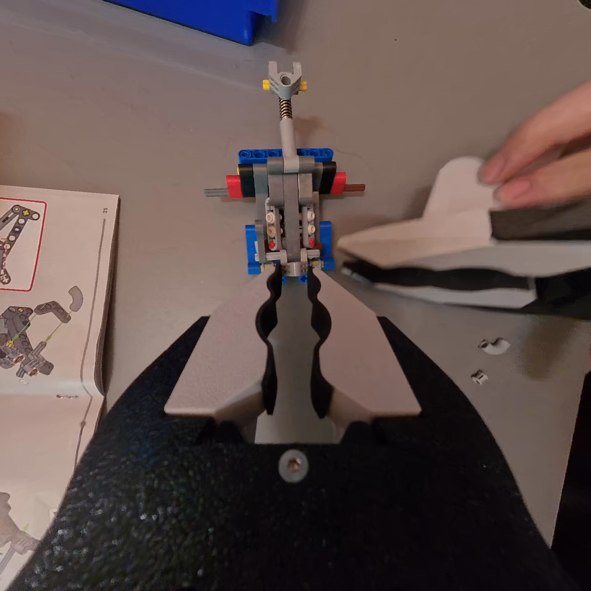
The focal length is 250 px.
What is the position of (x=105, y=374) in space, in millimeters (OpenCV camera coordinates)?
(-128, 53, 167)

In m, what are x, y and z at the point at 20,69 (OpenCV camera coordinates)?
(-0.180, -0.148, 0.163)

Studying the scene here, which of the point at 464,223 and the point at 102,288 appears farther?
the point at 102,288

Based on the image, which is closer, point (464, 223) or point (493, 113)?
point (464, 223)

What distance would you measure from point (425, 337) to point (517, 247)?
0.110 meters

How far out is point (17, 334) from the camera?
15.2 centimetres

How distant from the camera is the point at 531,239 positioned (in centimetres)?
8.8

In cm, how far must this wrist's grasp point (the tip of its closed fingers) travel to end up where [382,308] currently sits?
7.7

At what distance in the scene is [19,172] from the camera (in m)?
0.162

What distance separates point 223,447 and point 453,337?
0.194 metres

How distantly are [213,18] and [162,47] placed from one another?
4.1cm

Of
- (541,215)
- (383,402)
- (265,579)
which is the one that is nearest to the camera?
(265,579)

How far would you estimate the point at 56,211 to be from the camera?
0.533ft

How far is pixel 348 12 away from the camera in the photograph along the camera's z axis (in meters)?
0.184

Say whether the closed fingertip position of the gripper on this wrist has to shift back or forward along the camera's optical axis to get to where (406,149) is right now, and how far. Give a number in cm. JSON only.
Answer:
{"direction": "forward", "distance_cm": 3.6}

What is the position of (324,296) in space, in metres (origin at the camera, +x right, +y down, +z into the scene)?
(0.013, 0.001, 0.107)

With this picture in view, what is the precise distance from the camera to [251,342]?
84 mm

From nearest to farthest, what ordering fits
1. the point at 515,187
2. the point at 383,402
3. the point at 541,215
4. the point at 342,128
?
the point at 383,402
the point at 541,215
the point at 515,187
the point at 342,128

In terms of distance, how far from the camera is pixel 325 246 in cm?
16.9

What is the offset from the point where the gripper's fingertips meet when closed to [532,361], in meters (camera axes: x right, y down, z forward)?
(0.188, 0.067, 0.044)

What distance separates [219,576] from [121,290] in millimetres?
175

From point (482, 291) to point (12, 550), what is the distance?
1.055 feet

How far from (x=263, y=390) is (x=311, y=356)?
0.114 meters

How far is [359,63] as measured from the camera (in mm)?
185

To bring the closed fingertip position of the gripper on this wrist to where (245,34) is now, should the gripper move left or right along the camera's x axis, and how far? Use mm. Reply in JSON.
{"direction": "left", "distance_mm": 34}

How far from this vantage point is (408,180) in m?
0.188

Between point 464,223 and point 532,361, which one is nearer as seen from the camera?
point 464,223
